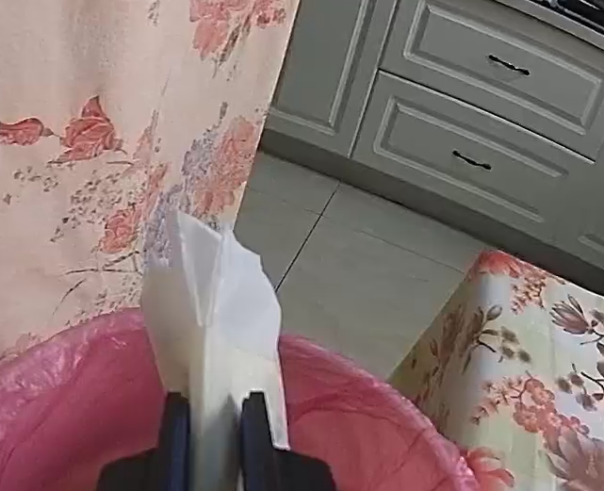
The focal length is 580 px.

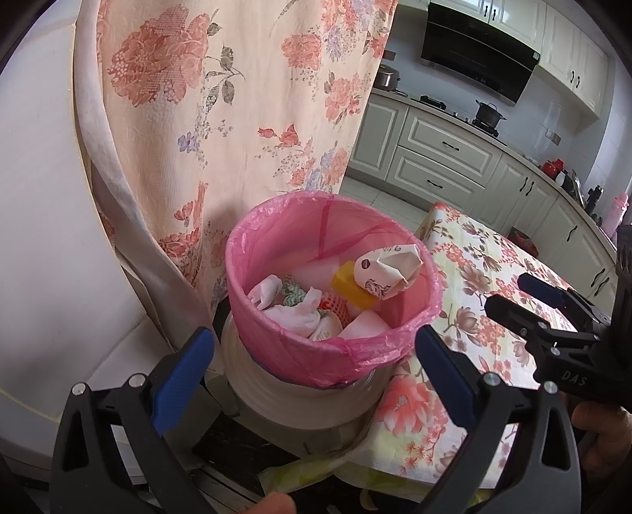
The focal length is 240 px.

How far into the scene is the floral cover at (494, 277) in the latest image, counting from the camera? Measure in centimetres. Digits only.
40.6
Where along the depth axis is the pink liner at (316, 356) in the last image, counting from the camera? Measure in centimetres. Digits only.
18.5
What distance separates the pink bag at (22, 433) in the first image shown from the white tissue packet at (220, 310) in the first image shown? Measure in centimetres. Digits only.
17.8
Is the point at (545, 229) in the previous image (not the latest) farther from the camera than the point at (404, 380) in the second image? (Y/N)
Y
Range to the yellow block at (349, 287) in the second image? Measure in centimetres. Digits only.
31.3
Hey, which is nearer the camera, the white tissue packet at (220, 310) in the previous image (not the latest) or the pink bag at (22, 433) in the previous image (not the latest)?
white tissue packet
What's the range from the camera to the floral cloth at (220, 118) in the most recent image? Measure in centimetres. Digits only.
24.6
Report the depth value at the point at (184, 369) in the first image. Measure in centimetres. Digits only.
12.1
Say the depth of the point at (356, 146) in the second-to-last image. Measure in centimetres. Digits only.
188.1
